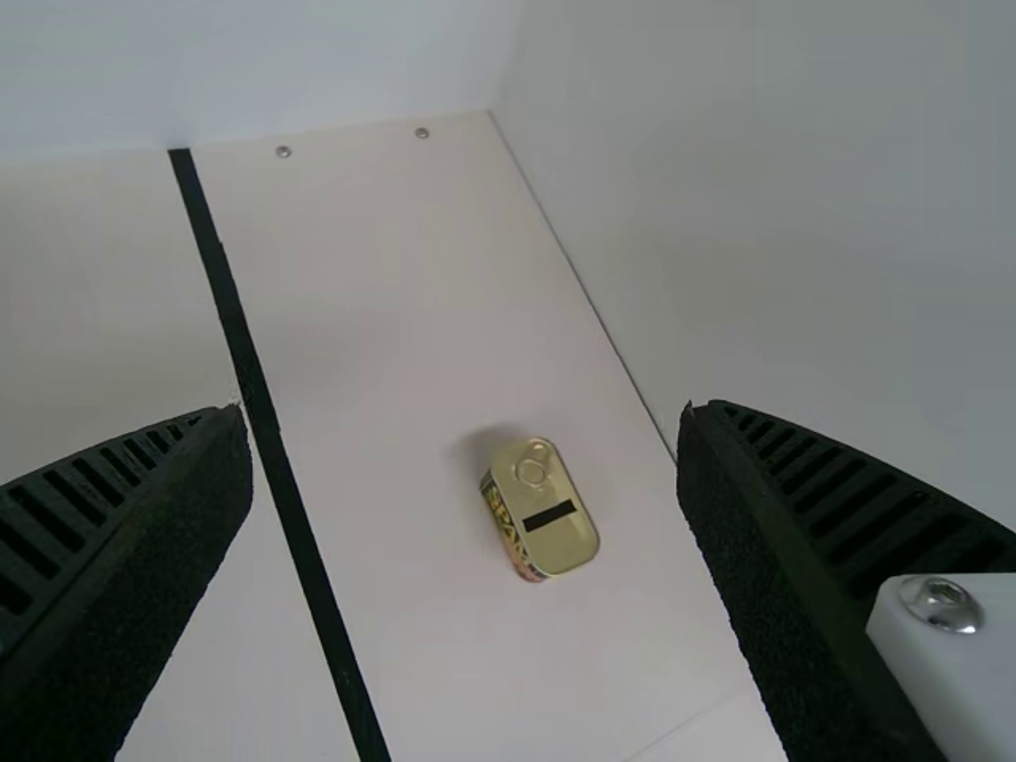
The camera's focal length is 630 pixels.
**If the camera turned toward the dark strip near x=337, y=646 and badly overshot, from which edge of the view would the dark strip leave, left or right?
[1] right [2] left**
[1] right

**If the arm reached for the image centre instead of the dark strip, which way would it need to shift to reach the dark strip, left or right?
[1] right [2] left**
[2] left

